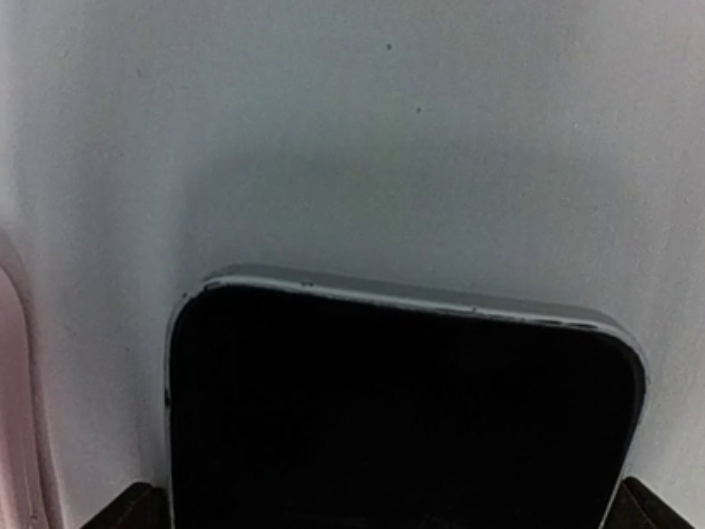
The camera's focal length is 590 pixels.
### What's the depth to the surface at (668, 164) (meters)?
0.082 m

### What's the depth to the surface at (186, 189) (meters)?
0.087 m

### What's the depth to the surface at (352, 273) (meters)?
0.089 m

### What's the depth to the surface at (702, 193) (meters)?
0.083 m

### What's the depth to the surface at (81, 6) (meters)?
0.081 m

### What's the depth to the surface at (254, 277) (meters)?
0.086 m

